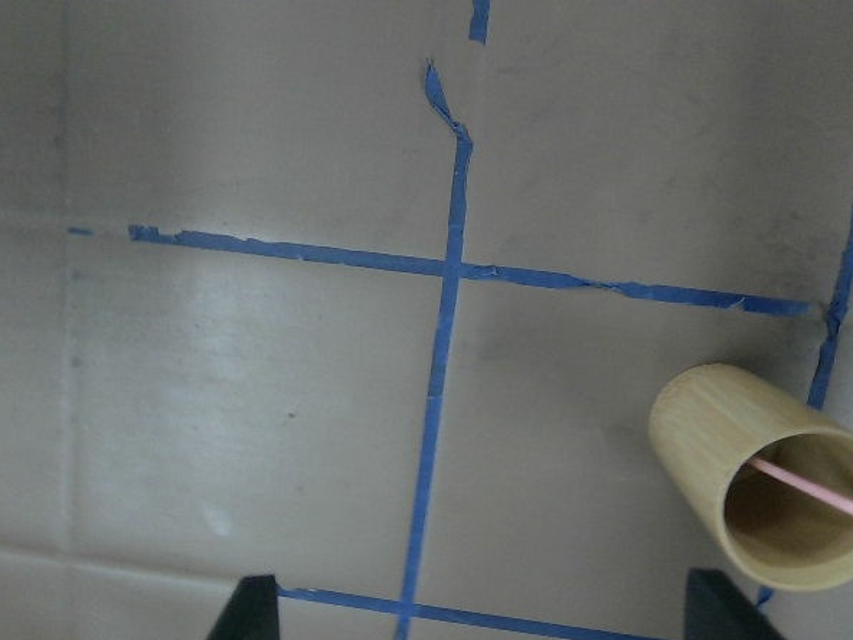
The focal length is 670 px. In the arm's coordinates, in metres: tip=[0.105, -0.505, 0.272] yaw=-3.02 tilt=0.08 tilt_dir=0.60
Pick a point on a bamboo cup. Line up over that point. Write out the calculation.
Bamboo cup: pixel (718, 417)
Where the gripper would land: (479, 380)
Offset right in the image ≈ 0.123 m
Offset up in the image ≈ -0.005 m
Image right, in the arm's axes = (cos(yaw), sin(yaw)) = (cos(-3.02), sin(-3.02)) = (-0.993, -0.121)
Image up, in the arm's axes = (-sin(yaw), cos(yaw)) = (0.121, -0.993)
Move = offset right * image right + offset up * image up = 0.123 * (-0.993, -0.121) + (-0.005) * (0.121, -0.993) = (-0.123, -0.010) m
New position = tip + move = (0.105, -0.505) + (-0.123, -0.010) = (-0.018, -0.515) m
Distance to move = sqrt((-0.123)^2 + (-0.010)^2) = 0.123 m
Already lined up (within 0.02 m)? 0.123 >= 0.02, so no
